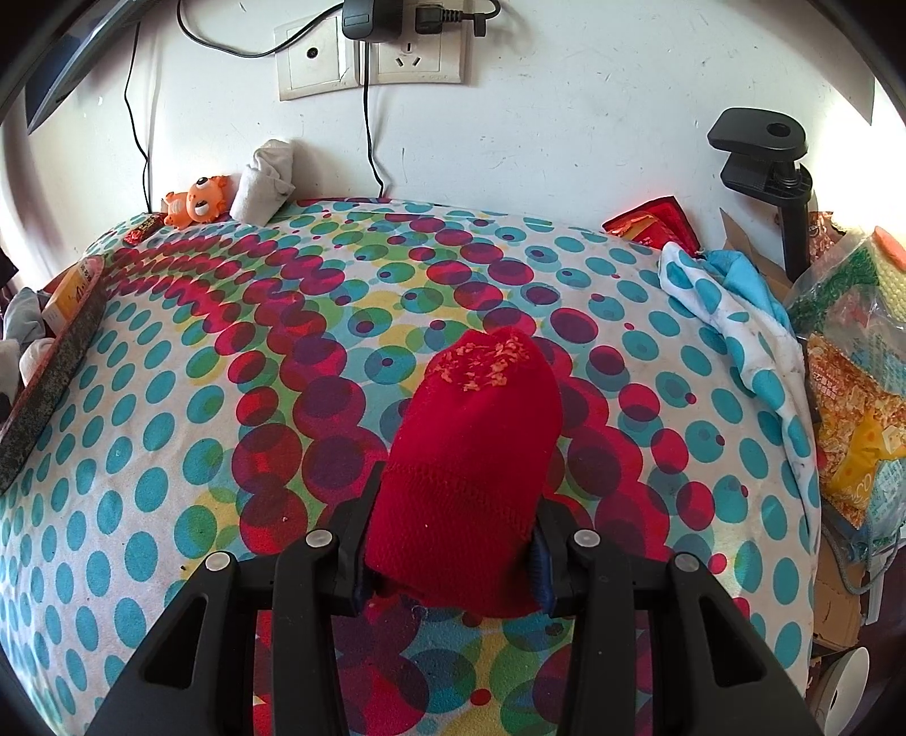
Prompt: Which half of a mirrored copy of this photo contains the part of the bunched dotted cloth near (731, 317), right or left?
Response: Left.

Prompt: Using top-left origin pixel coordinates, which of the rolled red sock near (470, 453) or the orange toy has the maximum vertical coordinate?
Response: The rolled red sock.

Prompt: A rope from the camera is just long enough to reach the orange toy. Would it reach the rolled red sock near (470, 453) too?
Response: Yes.

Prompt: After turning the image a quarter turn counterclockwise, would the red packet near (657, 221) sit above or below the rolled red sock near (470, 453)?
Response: Above.

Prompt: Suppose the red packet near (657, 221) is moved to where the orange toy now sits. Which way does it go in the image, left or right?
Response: Left.

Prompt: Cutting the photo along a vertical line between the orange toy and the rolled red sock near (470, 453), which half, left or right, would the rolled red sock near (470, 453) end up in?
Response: Right.

